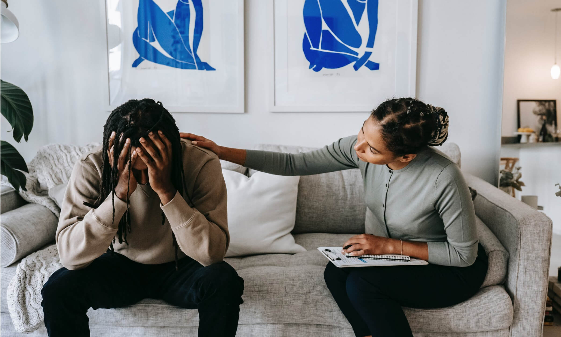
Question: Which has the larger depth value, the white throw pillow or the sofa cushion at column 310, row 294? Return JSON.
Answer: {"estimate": "white throw pillow"}

